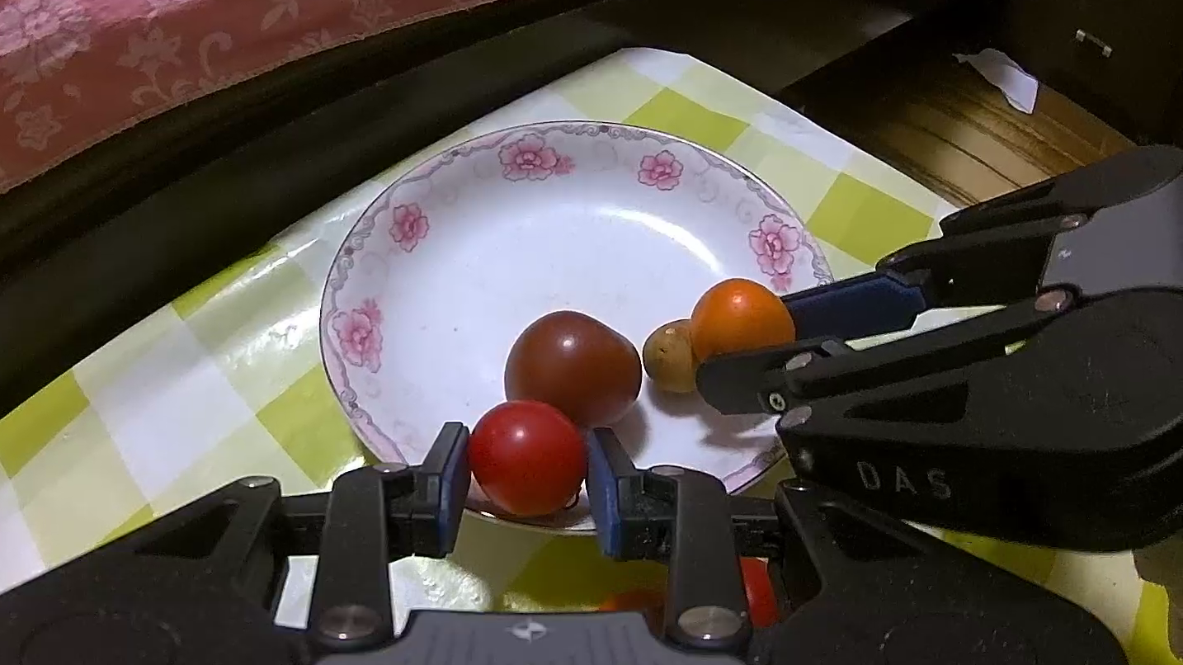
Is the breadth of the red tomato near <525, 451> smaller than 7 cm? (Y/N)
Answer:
Y
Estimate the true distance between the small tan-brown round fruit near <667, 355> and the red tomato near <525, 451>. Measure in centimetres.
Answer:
Around 7.3 cm, point to point.
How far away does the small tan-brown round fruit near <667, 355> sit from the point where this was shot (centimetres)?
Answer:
Estimated at 19.1 cm.
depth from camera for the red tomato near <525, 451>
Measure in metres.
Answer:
Looks like 0.137 m.
